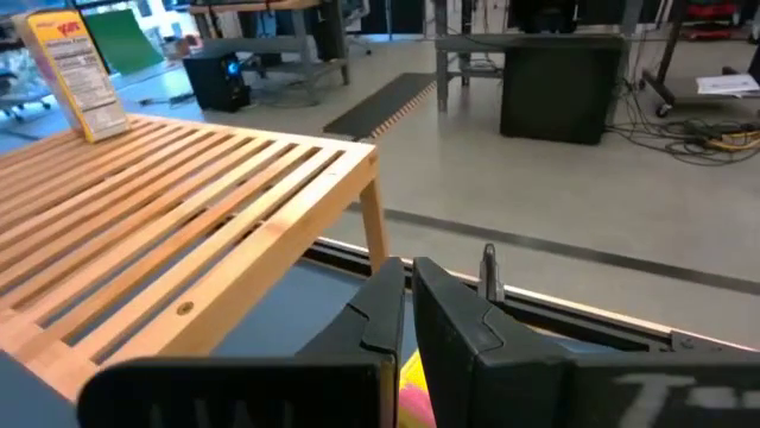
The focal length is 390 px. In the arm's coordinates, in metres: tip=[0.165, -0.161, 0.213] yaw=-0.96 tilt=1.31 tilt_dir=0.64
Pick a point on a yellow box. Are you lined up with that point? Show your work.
Yellow box: at (51, 30)
Where the gripper would land, going straight down: (416, 398)
Offset right in the image ~ -0.309 m
Offset up in the image ~ 0.307 m
Image right, in the arm's axes = (cos(yaw), sin(yaw)) = (cos(-0.96), sin(-0.96)) = (0.574, -0.819)
Image up, in the arm's axes = (-sin(yaw), cos(yaw)) = (0.819, 0.574)
Move = offset right * image right + offset up * image up = -0.309 * (0.574, -0.819) + 0.307 * (0.819, 0.574) = (0.074, 0.429) m
Target = tip + move = (0.165, -0.161) + (0.074, 0.429) = (0.239, 0.268) m
Length of the move = sqrt(0.074**2 + 0.429**2) = 0.435 m
Lined up (within 0.02 m)? 0.435 >= 0.02, so no
